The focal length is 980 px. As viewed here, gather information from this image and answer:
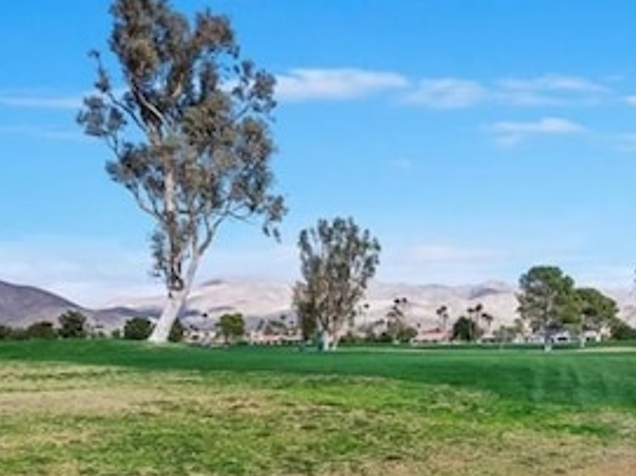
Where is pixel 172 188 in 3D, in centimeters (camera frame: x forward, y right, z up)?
(5608, -805, 271)

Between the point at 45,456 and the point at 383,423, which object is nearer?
the point at 45,456

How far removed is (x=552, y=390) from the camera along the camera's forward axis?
71.1 ft

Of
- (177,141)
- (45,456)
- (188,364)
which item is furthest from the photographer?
(177,141)

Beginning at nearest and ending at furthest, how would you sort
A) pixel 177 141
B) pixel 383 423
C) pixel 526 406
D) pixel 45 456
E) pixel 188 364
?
pixel 45 456, pixel 383 423, pixel 526 406, pixel 188 364, pixel 177 141

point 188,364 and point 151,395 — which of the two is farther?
point 188,364

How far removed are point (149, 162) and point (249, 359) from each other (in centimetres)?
2340

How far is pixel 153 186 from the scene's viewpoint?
56.7m

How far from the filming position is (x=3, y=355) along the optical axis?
126 feet

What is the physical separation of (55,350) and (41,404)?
22.7 m

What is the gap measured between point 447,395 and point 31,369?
14637mm

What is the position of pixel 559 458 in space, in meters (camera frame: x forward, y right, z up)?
(12.96, 3.26, -2.98)

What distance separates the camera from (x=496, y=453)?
13.2m

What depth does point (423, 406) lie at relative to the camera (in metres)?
18.1

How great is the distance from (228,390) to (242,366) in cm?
914

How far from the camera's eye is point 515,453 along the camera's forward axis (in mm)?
13219

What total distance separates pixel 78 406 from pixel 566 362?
67.4 feet

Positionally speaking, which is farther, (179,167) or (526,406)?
(179,167)

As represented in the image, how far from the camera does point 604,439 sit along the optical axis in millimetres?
14780

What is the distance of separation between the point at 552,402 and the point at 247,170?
39.3 metres

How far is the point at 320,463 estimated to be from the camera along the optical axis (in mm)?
11897

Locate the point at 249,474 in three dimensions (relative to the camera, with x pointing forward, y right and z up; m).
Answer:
(10.97, -0.75, -2.65)

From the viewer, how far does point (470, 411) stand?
58.0 feet
